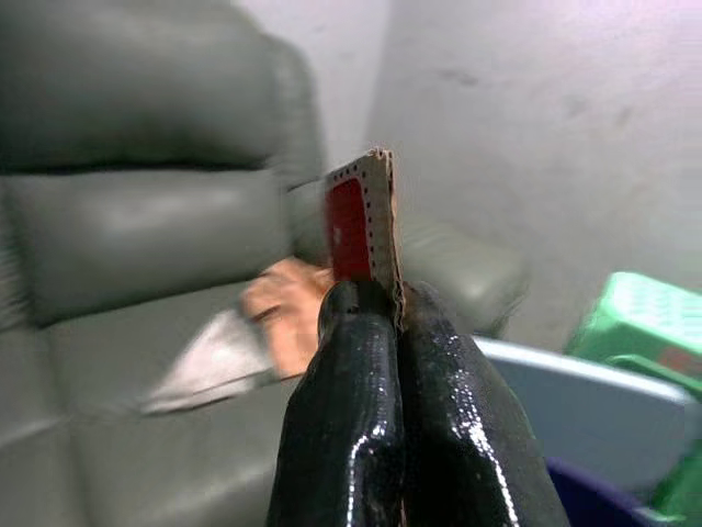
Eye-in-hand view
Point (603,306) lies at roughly 74 centimetres from the camera.
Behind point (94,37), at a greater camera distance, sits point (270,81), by 21 centimetres.
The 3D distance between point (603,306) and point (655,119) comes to 45 centimetres.
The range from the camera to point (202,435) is 55 centimetres.
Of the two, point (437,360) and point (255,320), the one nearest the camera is point (437,360).
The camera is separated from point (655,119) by 91 centimetres.
